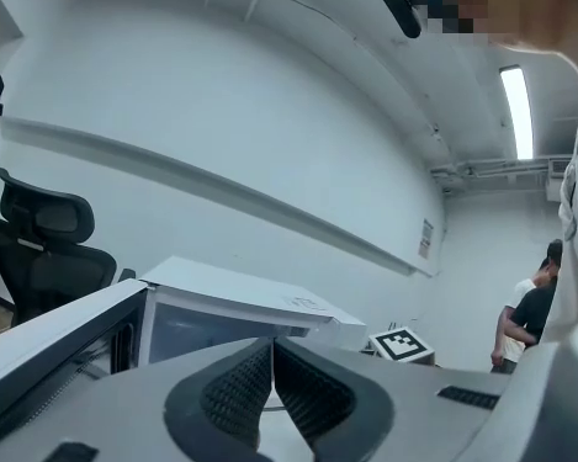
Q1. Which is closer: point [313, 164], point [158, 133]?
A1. Point [158, 133].

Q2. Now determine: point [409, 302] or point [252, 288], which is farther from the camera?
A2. Looks like point [409, 302].

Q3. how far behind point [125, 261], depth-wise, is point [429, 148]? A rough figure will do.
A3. The gap is 132 centimeters.

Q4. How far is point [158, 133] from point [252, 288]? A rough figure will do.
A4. 122 centimeters

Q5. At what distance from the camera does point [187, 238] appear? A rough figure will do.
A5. Approximately 120 centimeters.

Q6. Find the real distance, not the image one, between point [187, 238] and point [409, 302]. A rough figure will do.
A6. I get 326 centimeters.

